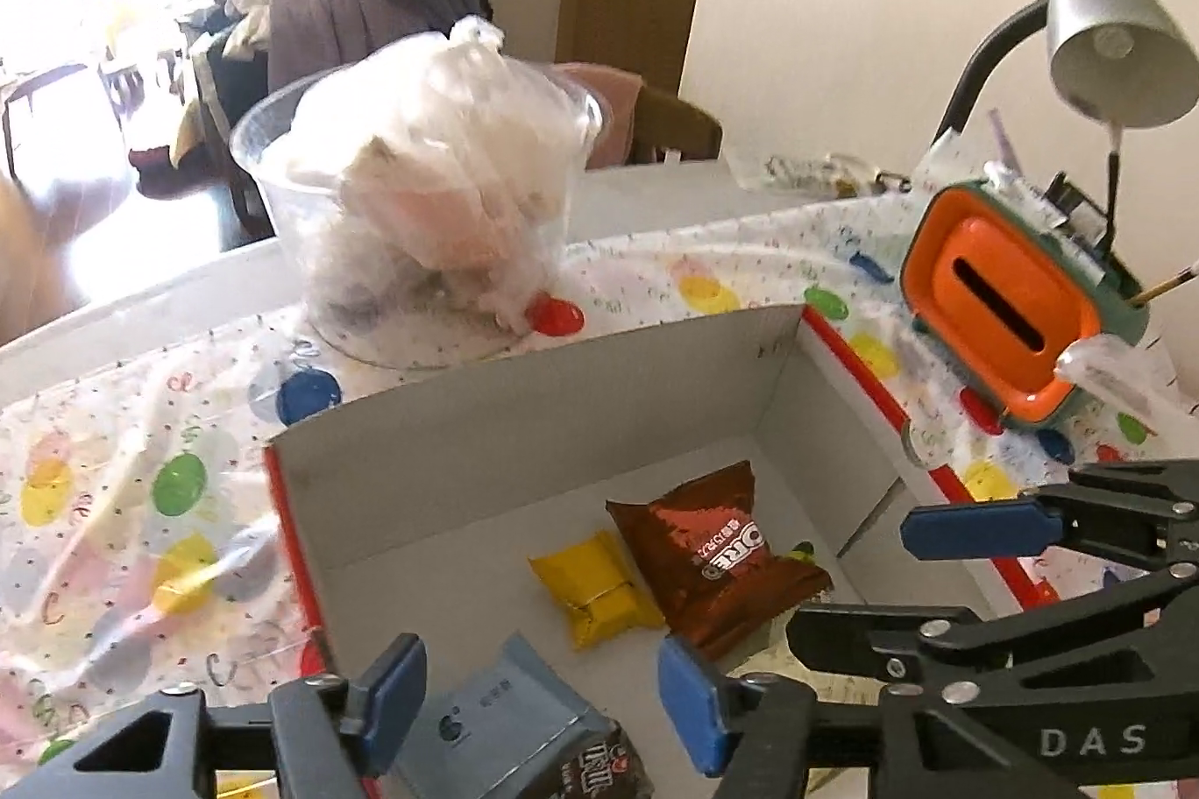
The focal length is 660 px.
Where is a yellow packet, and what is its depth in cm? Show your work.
Pixel: (599, 600)
Edges: (570, 545), (619, 633)
Span in pixels = sqrt((619 - 570)**2 + (633 - 545)**2) = 101 px
Physical span ~ 5.0 cm
Depth = focal length * physical span / span in pixels = 660 * 5.0 / 101 = 32.7 cm
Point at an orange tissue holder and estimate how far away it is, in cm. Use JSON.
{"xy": [998, 302], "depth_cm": 40.3}
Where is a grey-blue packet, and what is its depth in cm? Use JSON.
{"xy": [499, 723], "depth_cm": 27.6}
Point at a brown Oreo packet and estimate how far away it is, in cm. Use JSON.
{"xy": [718, 569], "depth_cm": 30.0}
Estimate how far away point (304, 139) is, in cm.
30.8
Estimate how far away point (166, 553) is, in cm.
33.1
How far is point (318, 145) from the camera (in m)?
0.301
